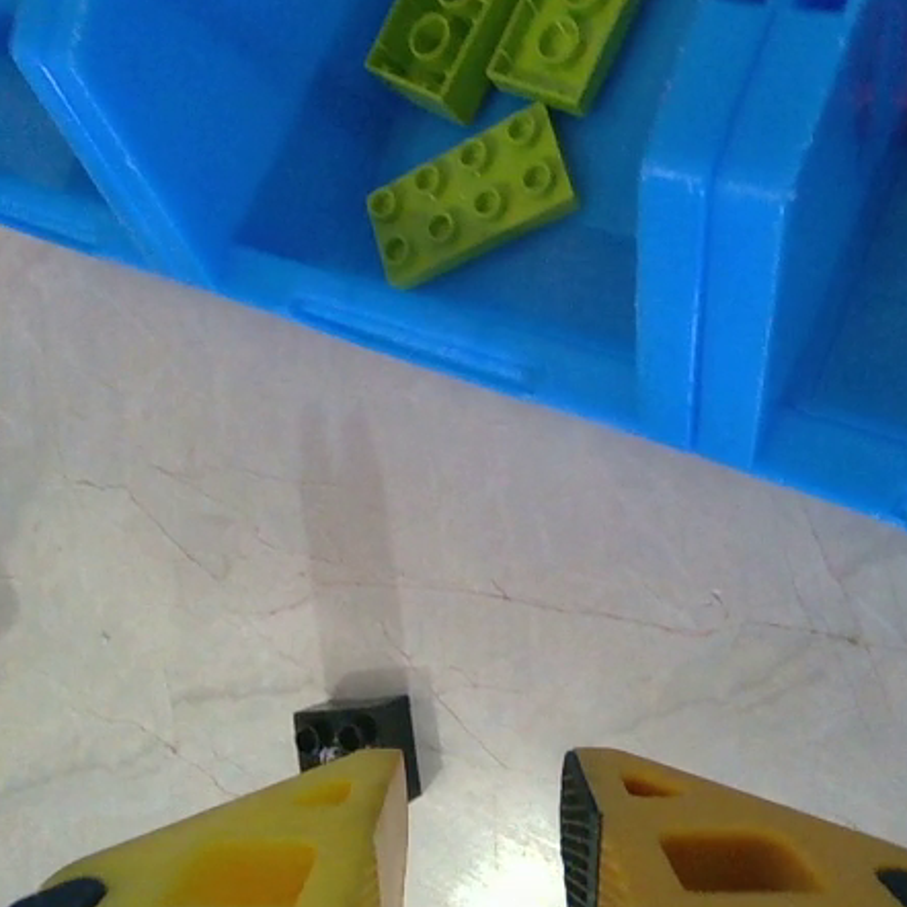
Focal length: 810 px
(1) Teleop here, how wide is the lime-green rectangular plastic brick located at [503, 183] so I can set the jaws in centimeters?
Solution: around 3.3 centimeters
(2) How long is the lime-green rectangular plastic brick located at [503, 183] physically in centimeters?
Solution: around 6.1 centimeters
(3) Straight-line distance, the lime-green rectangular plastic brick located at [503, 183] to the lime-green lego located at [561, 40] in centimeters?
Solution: around 4.4 centimeters
